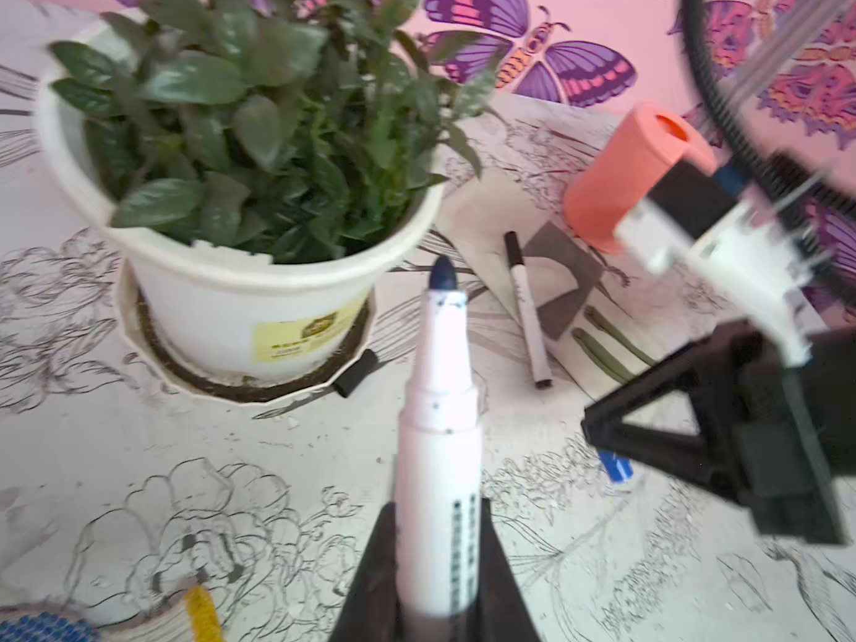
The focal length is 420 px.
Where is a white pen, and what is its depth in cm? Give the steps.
Pixel: (428, 415)
Edges: (397, 463), (481, 465)
Span in the image = √((481 − 397)² + (465 − 463)²) = 84 px
Physical span ≈ 1.2 cm
Depth = focal length × physical span ÷ span in the image = 420 × 1.2 ÷ 84 = 6.0 cm
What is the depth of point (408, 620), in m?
0.062
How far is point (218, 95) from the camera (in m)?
0.120
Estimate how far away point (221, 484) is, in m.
0.235
